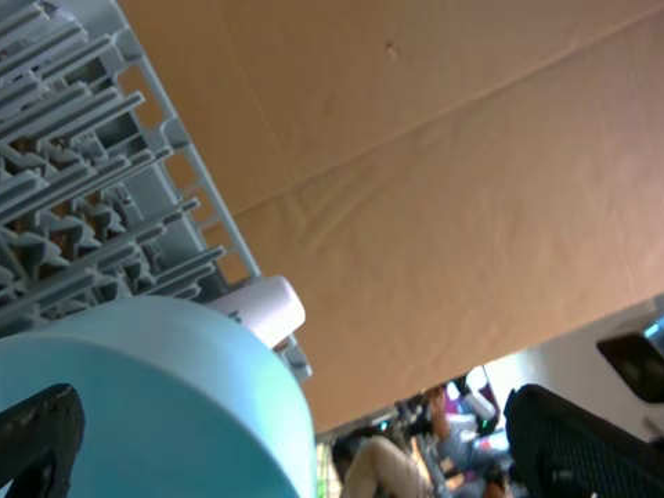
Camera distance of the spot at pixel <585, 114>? Estimated at 0.652 meters.
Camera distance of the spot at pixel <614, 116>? Estimated at 0.655 meters.
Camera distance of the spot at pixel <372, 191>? Estimated at 0.667 meters.
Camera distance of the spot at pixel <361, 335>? Estimated at 0.727 meters.
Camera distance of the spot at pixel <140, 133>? Estimated at 0.440 meters.
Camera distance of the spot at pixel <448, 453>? Estimated at 2.006 meters.
